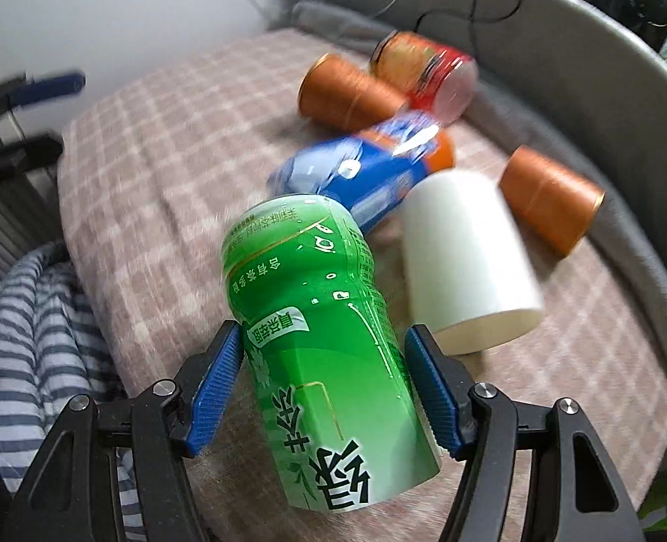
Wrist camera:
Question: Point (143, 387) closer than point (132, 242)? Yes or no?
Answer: yes

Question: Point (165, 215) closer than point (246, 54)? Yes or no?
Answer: yes

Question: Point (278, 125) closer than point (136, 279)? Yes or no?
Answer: no

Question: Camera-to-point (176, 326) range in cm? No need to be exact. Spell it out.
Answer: seventeen centimetres

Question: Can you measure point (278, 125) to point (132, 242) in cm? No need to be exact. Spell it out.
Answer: seventeen centimetres

